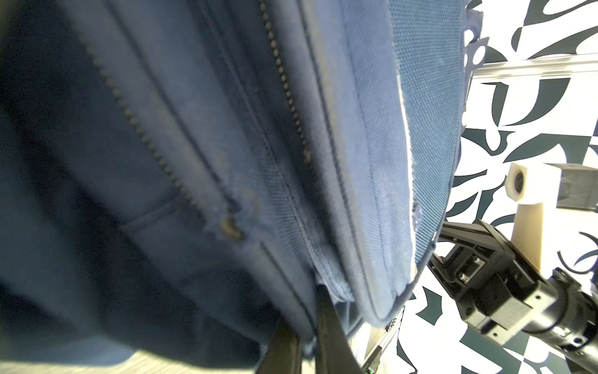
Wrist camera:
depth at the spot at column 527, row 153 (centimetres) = 56
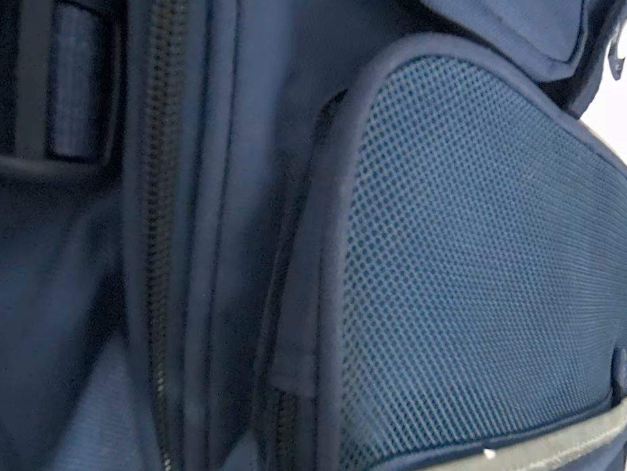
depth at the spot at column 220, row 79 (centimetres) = 9
